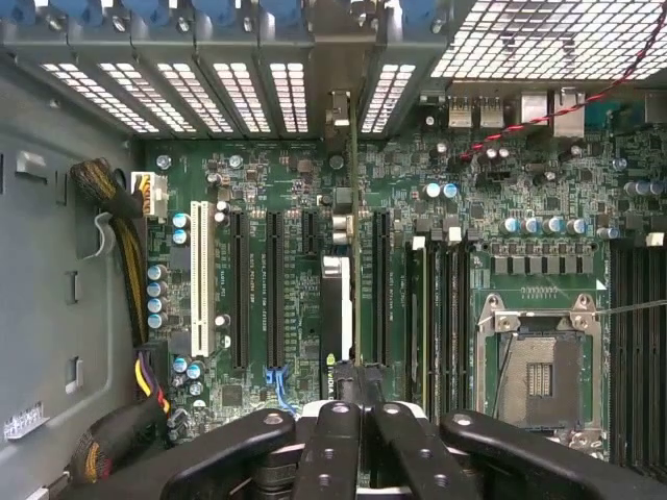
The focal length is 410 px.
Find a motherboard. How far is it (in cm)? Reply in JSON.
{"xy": [483, 275], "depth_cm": 24.2}
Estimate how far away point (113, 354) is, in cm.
21.2
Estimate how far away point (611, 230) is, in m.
0.238
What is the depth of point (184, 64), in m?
0.144
